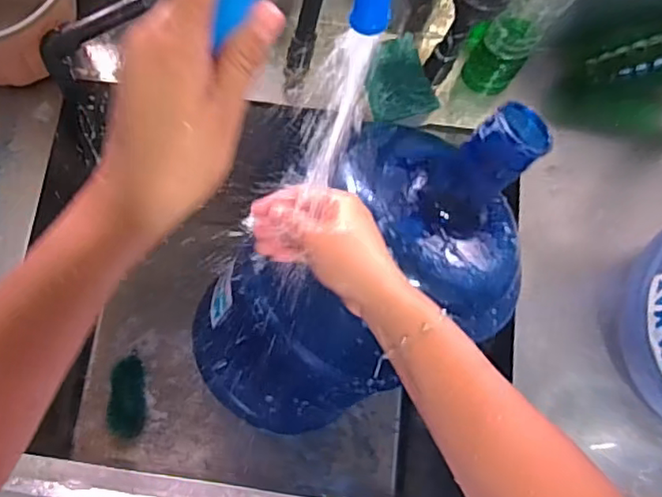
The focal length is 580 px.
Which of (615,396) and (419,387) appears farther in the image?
(615,396)

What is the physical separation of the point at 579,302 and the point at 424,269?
225 millimetres

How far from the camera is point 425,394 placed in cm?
40.8

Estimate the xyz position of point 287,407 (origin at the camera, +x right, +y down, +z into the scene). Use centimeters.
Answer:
(-5.7, 20.0, 70.0)

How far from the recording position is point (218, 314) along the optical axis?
2.325 ft

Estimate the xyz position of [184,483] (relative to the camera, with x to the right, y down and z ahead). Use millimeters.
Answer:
(-143, 230, 521)

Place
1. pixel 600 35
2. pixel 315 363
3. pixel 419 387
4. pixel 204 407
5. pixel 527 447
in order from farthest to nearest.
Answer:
pixel 204 407
pixel 600 35
pixel 315 363
pixel 419 387
pixel 527 447

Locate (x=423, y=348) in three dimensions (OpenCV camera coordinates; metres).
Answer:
(0.059, 0.071, 0.404)

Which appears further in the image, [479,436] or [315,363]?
[315,363]

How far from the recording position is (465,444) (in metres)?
0.390

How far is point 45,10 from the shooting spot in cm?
55.9

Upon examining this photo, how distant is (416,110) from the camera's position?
687 millimetres

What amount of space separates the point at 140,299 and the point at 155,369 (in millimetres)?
119

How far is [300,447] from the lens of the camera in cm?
89.7

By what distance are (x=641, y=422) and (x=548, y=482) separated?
12.89 inches

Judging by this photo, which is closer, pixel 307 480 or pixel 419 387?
pixel 419 387

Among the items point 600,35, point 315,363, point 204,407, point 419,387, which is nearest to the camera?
point 419,387

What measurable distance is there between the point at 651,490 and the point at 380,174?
409 millimetres

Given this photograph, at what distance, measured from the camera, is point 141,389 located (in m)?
0.872

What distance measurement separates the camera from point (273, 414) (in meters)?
0.716

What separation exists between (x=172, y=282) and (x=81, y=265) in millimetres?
674

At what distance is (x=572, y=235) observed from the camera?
0.705 metres

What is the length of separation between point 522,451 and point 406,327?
104 mm
